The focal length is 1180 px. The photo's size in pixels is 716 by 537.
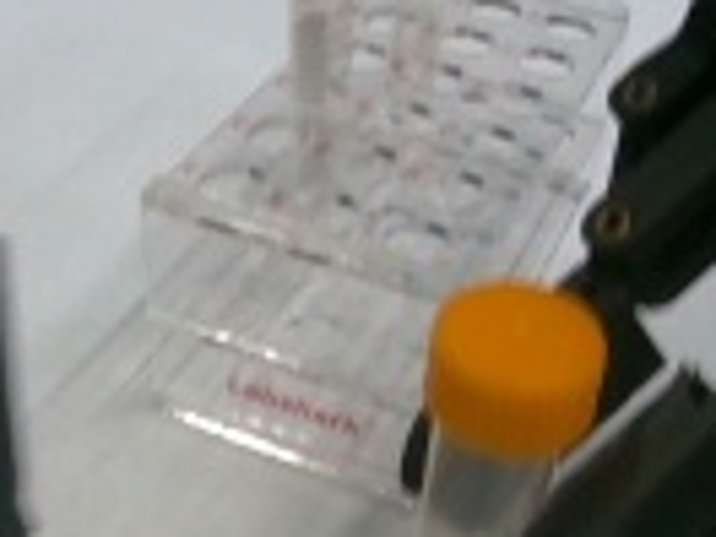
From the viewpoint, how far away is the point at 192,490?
29.9 cm

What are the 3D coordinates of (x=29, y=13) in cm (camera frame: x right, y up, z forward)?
(-13.3, 10.4, 48.3)

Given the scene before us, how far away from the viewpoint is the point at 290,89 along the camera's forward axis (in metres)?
0.31

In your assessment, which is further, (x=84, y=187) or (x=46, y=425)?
(x=84, y=187)

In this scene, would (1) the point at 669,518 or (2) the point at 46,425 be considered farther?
(2) the point at 46,425

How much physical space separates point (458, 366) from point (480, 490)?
0.02 metres

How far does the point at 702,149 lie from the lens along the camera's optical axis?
0.571 ft

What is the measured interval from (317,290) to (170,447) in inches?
2.34

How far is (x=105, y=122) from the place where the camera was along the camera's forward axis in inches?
16.73

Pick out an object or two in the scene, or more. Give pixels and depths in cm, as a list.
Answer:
- tube [485, 534]: 15.2 cm

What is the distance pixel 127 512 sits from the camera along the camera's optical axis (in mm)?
293

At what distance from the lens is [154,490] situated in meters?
0.30

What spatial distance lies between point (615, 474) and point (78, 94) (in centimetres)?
33.1

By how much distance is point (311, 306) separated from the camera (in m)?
0.30

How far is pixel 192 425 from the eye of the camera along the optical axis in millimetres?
316

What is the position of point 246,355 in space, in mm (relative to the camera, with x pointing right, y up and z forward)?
(-28, -22, 298)

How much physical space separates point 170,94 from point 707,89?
11.43 inches

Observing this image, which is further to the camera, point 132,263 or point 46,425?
point 132,263
